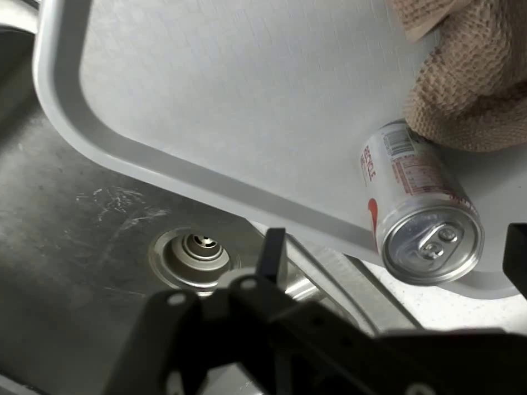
To grasp the silver can at (425, 203), what opening width is needed? (Unit: m) Round it. Answer: 0.05 meters
Quick one: depth of the silver can at (425, 203)? (Unit: m) Round it. Answer: 0.20 meters
Give me the direct distance from the brown cloth at (511, 72) to the silver can at (425, 203). (Unit: m) Round it. Answer: 0.09 meters
What's the camera's distance to the tray at (238, 94)? (Unit: m) Round it. Answer: 0.27 meters
